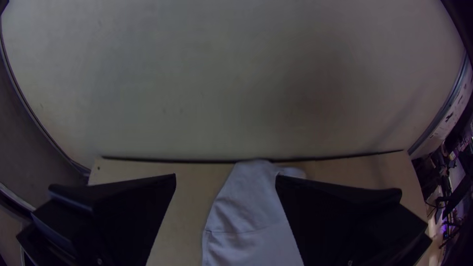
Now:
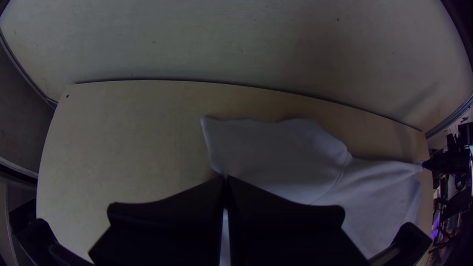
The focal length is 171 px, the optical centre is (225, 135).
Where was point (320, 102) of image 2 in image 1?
[290, 162]
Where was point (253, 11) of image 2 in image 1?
[231, 118]
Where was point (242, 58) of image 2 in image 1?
[227, 145]
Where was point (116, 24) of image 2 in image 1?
[138, 125]
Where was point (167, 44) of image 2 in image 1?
[176, 139]
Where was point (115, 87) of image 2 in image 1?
[140, 166]
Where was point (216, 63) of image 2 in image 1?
[210, 149]
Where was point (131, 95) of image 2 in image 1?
[153, 173]
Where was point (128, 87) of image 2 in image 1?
[150, 167]
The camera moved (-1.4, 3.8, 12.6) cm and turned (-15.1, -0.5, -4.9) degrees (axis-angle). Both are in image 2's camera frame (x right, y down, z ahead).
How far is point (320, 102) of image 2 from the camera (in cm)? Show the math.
Match in image 1: (290, 162)
Lens distortion: too large to triangulate
Estimated depth ≈ 28.3 cm
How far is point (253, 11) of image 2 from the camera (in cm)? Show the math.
Match in image 1: (231, 118)
Lens distortion: too large to triangulate
Estimated depth ≈ 15.6 cm
